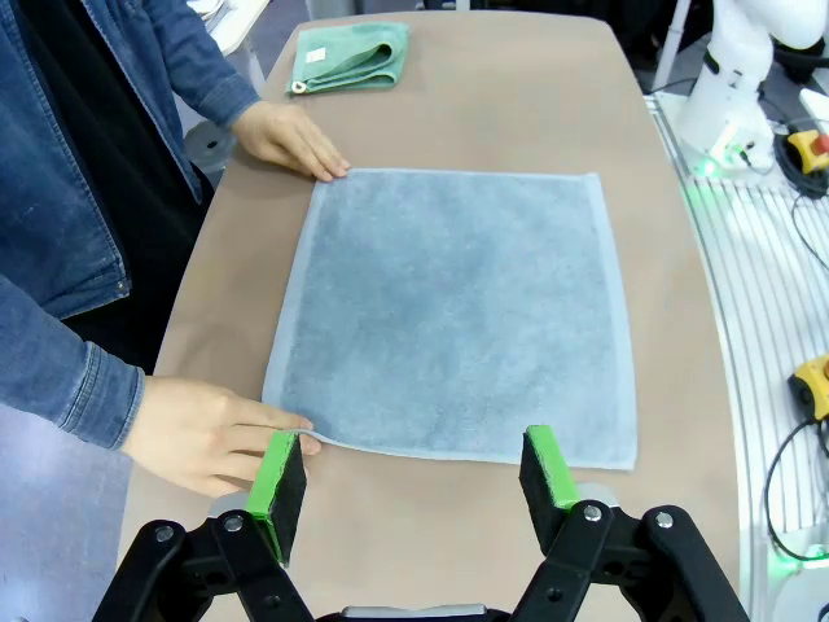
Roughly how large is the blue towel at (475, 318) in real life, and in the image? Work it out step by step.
Physical size ≈ 35.3 cm
Edges: (280, 313), (627, 322)
Size in pixels = √((627 - 280)² + (322 - 313)²) = 347 px
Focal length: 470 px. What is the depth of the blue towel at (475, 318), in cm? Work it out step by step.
Distance from the camera = focal length × physical size / size in pixels = 470 × 35.3 / 347 = 47.8 cm
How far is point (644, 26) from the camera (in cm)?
186.2
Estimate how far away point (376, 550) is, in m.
0.361
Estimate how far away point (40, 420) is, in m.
1.388
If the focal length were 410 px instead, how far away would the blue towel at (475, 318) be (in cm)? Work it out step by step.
Distance from the camera = focal length × physical size / size in pixels = 410 × 35.3 / 347 = 41.7 cm
